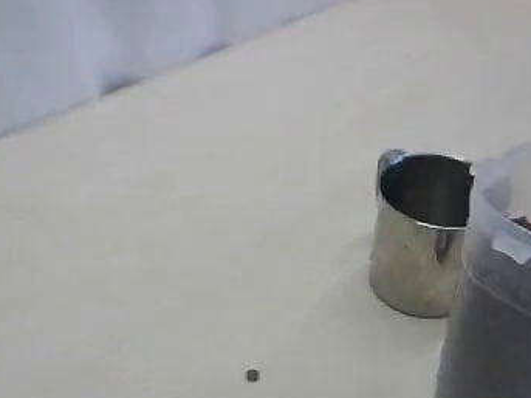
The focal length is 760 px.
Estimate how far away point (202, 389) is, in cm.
47.8
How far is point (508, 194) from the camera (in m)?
0.370
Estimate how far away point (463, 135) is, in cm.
73.1
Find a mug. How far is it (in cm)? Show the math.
Position in the image: (423, 188)
Opposite edges: (410, 315), (426, 154)
Span in the image = √((426 - 410)² + (315 - 154)²) = 162 px
Physical span ≈ 11.2 cm
Depth = focal length × physical span / span in the image = 760 × 11.2 / 162 = 52.5 cm
